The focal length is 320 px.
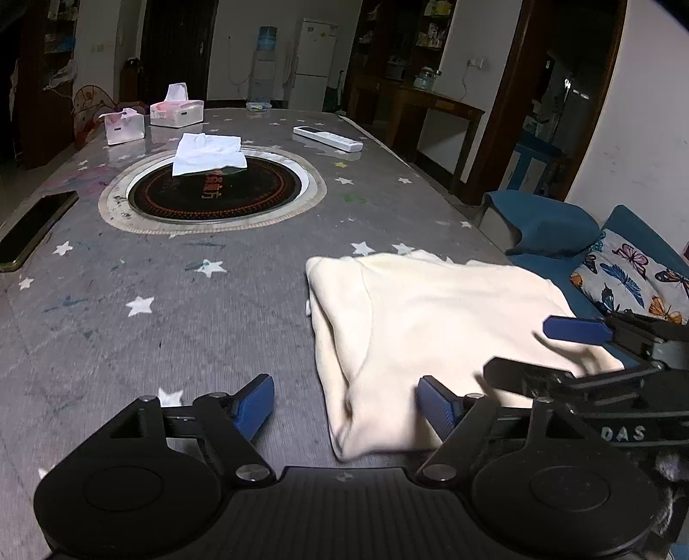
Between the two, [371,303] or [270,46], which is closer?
[371,303]

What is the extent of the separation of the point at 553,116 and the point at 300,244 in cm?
384.4

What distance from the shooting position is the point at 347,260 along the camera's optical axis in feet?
0.75

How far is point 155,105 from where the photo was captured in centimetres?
54.2

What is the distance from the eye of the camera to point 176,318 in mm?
199

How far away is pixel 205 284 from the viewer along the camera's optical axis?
0.749 ft

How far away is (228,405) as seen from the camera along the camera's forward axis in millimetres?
103

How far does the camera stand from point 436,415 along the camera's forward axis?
0.391ft

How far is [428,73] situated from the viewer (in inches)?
82.13

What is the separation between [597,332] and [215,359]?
25.9 cm

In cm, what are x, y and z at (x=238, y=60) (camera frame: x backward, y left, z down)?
(-325.1, 146.9, -330.6)

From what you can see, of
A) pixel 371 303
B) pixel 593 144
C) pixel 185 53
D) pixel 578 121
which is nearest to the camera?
pixel 371 303

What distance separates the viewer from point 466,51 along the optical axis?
186.9cm

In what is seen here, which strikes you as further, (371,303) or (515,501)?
(371,303)

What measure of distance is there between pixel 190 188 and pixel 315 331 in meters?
0.28

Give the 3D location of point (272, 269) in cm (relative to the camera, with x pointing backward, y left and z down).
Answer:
(-25.6, 6.0, -2.7)

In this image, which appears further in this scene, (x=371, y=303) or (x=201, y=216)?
(x=201, y=216)

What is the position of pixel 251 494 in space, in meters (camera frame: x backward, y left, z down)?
(-0.052, 0.018, 0.037)

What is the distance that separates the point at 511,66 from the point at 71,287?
2532mm

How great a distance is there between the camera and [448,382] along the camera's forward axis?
171 millimetres

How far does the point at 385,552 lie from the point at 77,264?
31.5cm

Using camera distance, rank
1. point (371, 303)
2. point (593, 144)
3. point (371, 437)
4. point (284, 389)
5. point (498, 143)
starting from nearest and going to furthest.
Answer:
1. point (371, 437)
2. point (284, 389)
3. point (371, 303)
4. point (593, 144)
5. point (498, 143)

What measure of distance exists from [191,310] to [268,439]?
0.360 ft
